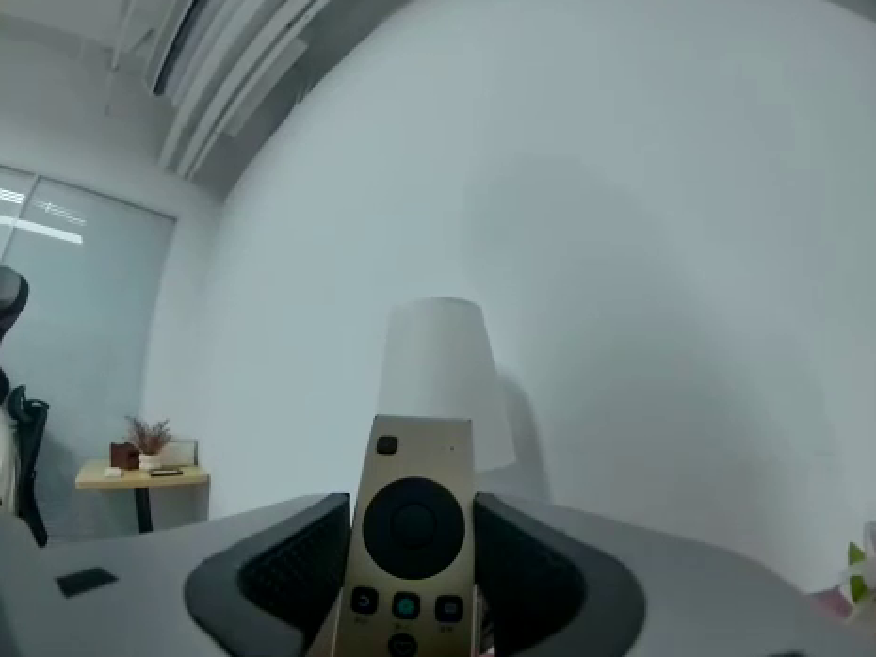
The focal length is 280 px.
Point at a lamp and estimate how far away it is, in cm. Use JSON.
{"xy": [438, 366], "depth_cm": 26.6}
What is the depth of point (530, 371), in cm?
36.2
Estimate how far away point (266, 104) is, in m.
1.441
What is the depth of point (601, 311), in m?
0.312
